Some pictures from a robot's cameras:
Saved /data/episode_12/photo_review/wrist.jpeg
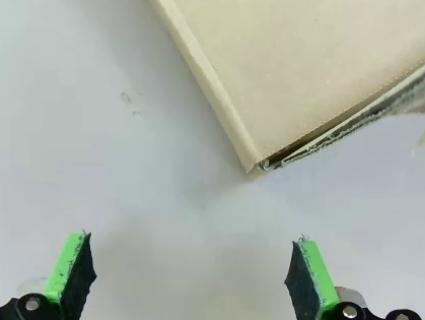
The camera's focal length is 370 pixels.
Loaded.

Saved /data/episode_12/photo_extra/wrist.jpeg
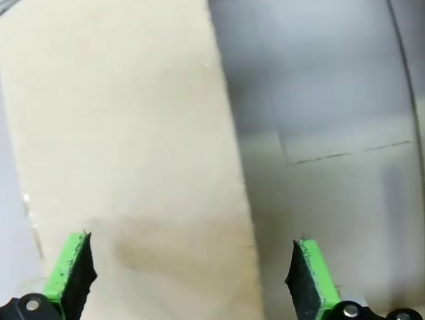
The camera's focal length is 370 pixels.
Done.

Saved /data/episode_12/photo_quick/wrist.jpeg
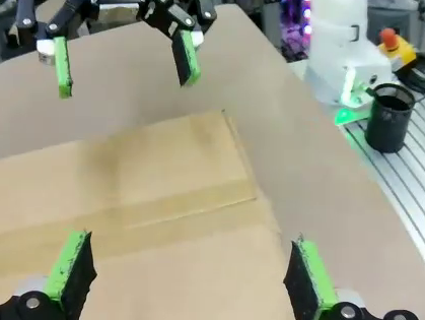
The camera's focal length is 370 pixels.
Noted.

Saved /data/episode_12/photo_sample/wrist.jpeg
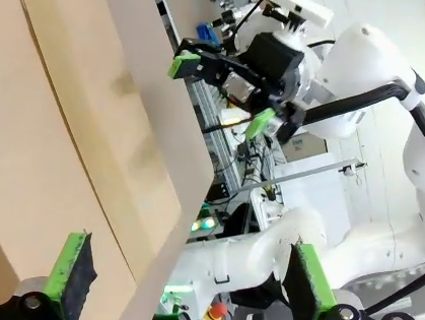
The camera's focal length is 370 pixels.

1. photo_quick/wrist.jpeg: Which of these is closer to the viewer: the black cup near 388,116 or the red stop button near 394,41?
the black cup
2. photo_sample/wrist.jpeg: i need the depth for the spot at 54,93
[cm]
~25.5 cm
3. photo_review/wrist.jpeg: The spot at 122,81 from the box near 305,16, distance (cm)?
~14.0 cm
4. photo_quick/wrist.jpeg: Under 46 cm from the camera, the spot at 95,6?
yes
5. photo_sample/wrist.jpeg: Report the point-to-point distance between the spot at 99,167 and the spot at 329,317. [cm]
~23.5 cm
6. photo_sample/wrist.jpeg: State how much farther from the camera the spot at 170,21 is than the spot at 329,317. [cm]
~143.2 cm
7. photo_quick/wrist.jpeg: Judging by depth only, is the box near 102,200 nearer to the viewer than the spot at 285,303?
no
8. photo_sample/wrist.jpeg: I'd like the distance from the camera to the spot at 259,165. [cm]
~219.0 cm
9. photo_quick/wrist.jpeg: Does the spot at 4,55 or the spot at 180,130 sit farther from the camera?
the spot at 4,55
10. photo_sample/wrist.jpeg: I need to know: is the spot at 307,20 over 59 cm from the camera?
no
